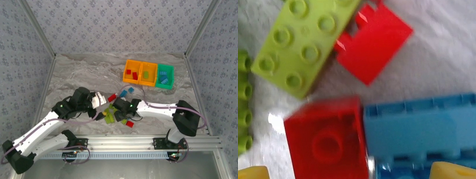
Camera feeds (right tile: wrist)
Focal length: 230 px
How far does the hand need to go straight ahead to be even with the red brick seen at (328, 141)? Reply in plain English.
Ignoring sideways offset, the red brick seen at (328, 141) is ahead of the fingertips along the tool axis by 0.4 in.
